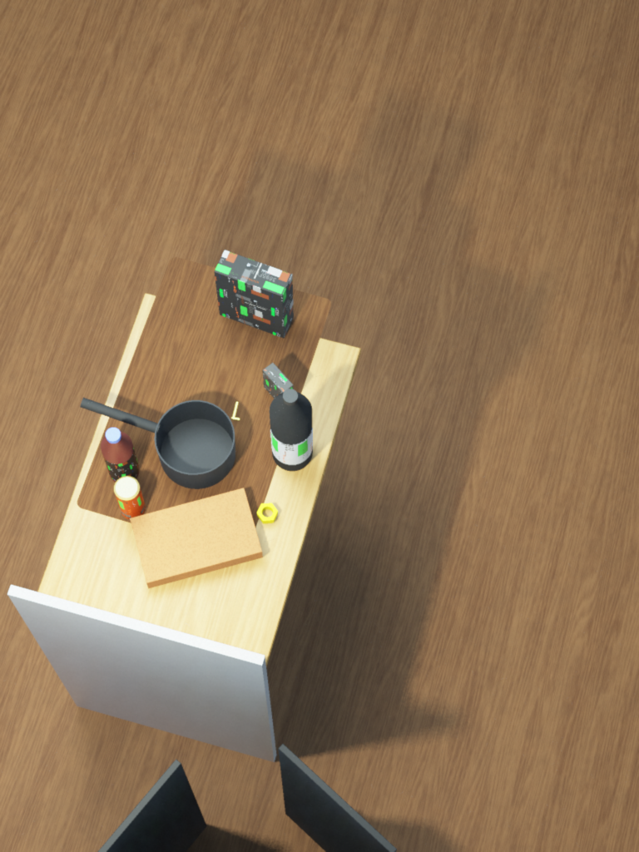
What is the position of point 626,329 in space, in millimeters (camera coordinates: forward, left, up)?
(4575, -862, 272)

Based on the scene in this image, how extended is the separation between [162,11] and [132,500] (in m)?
2.148

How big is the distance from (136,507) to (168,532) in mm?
83

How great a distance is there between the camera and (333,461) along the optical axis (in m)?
4.424

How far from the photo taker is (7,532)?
4345 mm

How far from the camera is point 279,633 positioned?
4243mm

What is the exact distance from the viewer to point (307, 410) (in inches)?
130.04

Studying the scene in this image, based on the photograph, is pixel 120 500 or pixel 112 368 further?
pixel 112 368

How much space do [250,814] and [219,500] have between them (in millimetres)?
1020

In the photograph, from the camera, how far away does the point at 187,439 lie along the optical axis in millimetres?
3544

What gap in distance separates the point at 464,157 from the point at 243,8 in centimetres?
84.2

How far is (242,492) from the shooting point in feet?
11.345

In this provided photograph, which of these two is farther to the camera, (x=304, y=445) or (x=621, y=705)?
(x=621, y=705)

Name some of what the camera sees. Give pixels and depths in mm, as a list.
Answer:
- box (195,537): 3420 mm
- bottle (291,430): 3305 mm

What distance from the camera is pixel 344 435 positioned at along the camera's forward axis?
4.452 m

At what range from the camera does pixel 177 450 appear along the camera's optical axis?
3.534m

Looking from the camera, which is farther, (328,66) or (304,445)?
(328,66)

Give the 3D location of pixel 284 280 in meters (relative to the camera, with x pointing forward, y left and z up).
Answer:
(3.460, 0.075, 0.308)
